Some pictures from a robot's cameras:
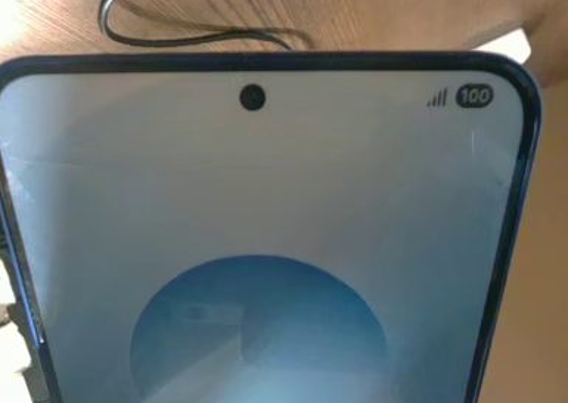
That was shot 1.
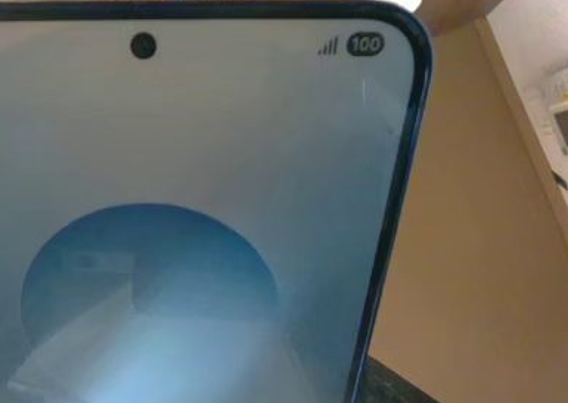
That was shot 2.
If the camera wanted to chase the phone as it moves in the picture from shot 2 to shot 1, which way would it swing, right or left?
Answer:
right
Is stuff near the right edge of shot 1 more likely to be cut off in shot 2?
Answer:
no
